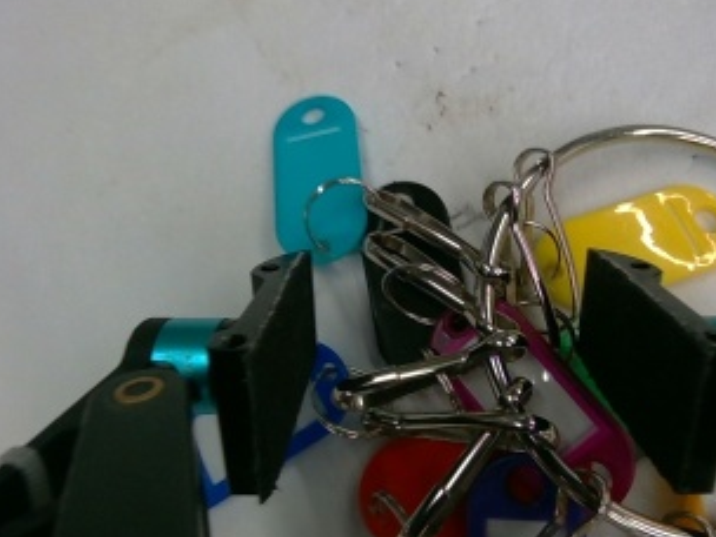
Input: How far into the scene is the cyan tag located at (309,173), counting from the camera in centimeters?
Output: Estimated at 12.5 cm.
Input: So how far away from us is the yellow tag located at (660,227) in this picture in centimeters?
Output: Its depth is about 11.2 cm.
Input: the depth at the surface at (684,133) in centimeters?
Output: 12.0 cm or so.
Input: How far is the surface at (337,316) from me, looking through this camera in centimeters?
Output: Approximately 11.8 cm.
